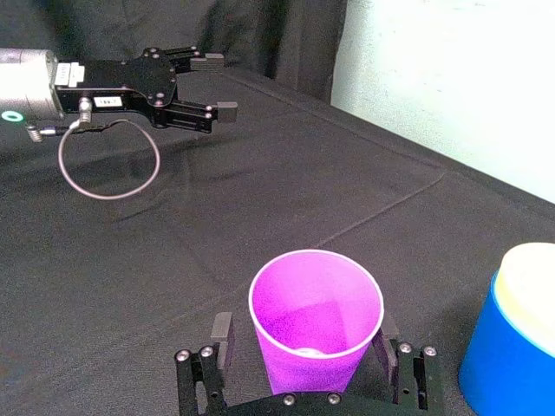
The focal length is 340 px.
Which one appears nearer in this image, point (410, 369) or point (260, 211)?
point (410, 369)

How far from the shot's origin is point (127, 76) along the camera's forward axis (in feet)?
0.975

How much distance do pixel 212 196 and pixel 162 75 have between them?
12.9 cm

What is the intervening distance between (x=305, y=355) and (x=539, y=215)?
1.087 ft

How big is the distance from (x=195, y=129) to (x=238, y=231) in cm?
10.2

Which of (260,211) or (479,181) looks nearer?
(260,211)

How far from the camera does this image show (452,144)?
71.0 cm

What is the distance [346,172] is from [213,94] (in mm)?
344

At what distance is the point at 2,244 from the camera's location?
30.9cm

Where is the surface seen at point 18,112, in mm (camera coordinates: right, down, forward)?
(-211, -82, 273)

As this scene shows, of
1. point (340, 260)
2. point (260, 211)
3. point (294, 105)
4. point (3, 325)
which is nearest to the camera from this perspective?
point (340, 260)

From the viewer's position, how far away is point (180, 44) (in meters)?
0.704

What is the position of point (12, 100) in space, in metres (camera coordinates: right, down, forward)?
(-0.210, -0.089, 0.265)

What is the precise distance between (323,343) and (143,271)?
160mm

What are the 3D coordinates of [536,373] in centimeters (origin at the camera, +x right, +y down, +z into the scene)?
(11.2, 7.0, 14.9)

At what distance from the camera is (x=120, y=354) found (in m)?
0.225

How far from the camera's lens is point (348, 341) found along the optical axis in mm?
199

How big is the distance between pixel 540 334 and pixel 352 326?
0.086m

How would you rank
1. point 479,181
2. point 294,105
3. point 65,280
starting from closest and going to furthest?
point 65,280 → point 479,181 → point 294,105

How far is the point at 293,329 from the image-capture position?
21.6 cm

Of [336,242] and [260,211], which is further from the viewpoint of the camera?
[260,211]

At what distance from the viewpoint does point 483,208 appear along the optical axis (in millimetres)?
357

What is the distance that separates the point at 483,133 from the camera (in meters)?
0.647
